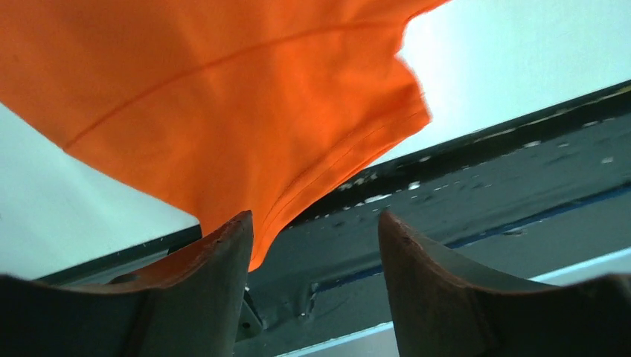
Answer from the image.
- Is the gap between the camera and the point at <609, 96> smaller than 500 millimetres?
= yes
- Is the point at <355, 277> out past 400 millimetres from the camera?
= no
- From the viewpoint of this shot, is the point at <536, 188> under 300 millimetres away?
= yes
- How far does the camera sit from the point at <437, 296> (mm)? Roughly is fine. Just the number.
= 77
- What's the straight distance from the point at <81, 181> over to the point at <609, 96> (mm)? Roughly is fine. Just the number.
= 319
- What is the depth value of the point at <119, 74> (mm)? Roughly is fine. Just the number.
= 156
